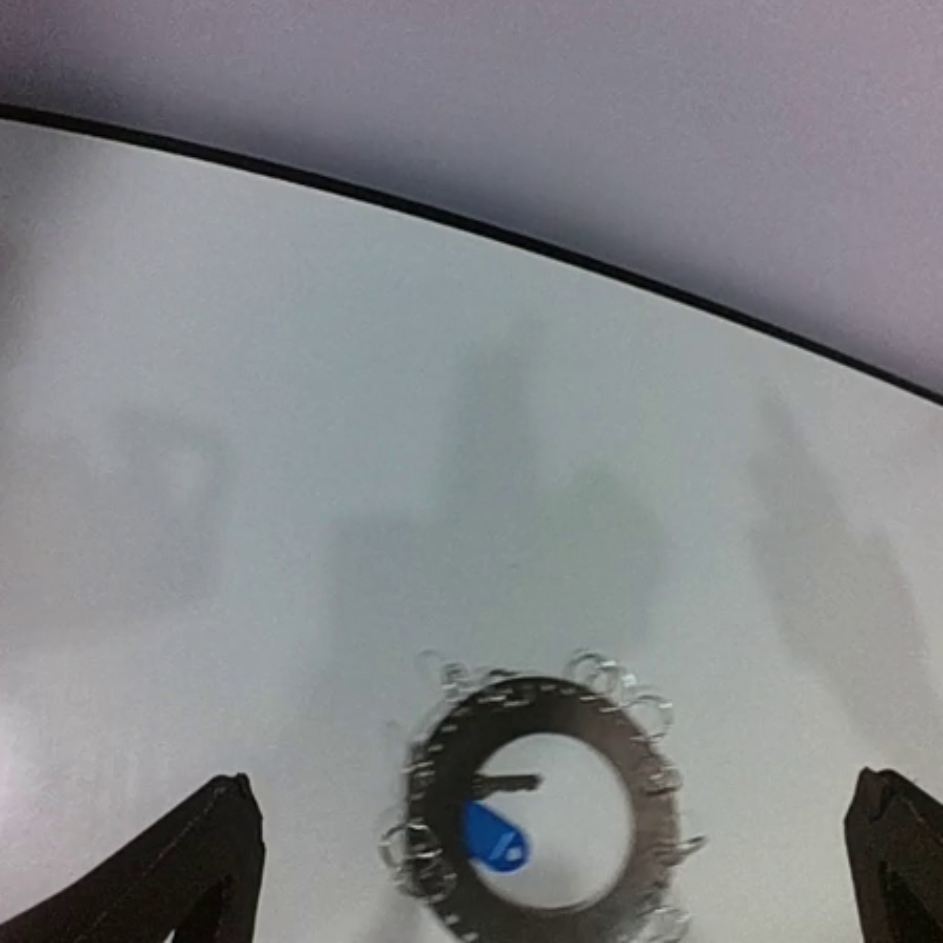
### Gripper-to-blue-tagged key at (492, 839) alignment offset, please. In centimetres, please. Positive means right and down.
(-2.0, 18.5)

